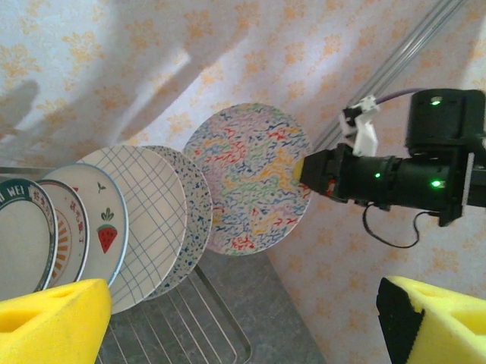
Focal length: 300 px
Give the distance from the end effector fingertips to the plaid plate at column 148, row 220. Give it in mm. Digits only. 363
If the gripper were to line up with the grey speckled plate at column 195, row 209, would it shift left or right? left
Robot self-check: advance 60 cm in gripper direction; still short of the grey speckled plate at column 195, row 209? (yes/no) no
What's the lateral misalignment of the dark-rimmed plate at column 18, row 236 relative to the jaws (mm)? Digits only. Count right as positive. -271
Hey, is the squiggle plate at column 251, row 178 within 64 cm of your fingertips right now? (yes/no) yes
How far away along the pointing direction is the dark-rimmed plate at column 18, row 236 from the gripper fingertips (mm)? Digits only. 221
